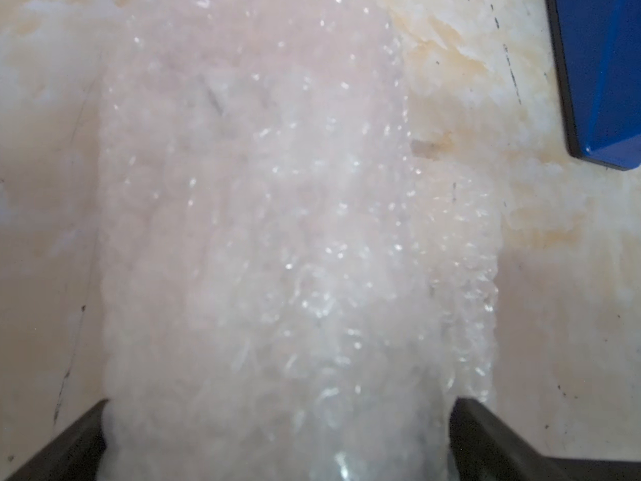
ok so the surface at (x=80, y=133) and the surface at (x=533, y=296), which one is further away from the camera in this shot the surface at (x=533, y=296)
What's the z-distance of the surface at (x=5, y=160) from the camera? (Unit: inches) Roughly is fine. 4 inches
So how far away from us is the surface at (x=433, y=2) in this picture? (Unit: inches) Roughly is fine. 8 inches
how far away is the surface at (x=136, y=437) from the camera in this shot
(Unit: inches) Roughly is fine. 3 inches
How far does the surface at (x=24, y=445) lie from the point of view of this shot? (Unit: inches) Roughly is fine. 4 inches
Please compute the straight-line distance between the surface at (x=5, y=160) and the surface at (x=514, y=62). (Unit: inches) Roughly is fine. 11 inches
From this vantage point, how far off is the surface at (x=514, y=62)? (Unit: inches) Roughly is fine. 9 inches
